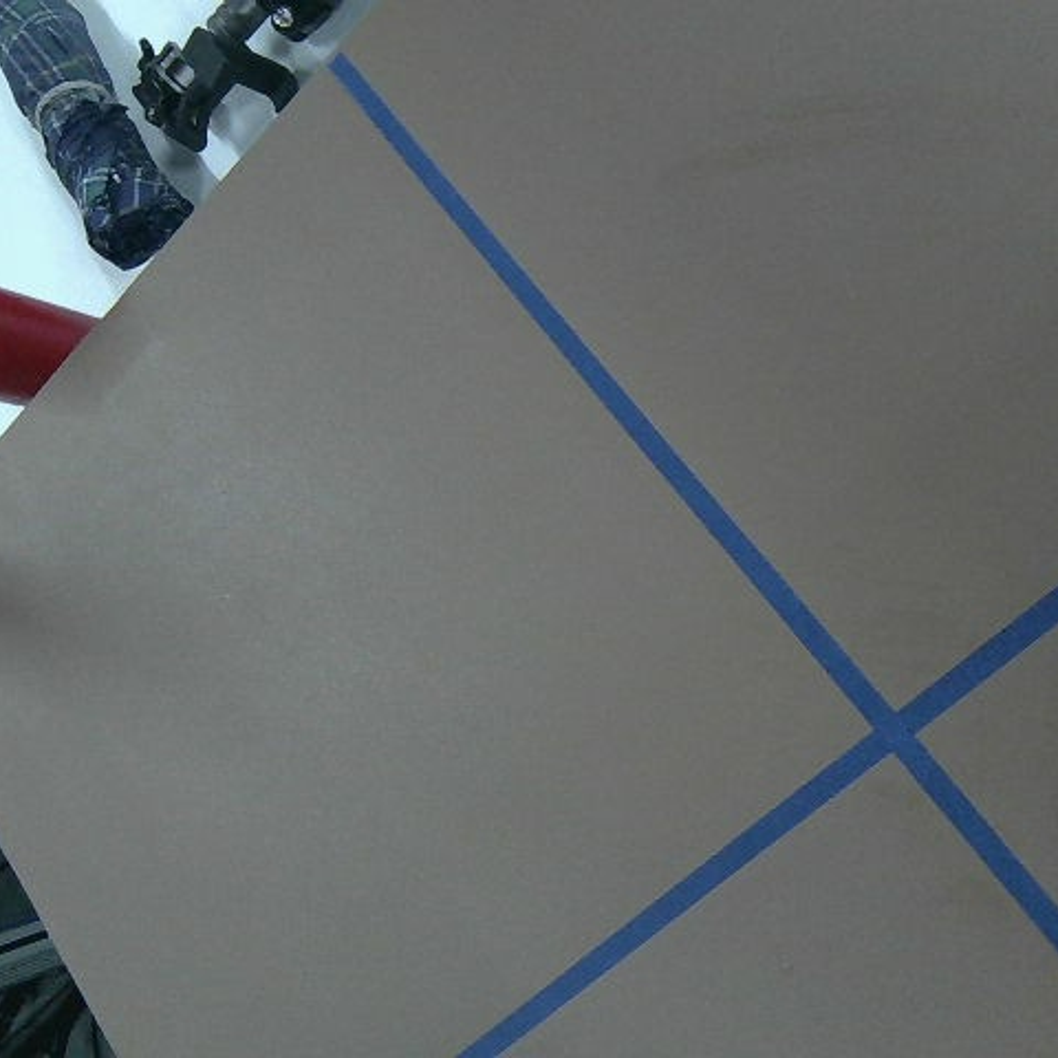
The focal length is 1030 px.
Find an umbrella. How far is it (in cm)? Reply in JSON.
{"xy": [135, 210], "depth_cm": 59.5}
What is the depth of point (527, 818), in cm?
43.6
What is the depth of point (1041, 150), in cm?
38.0
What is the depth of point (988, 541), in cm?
38.0
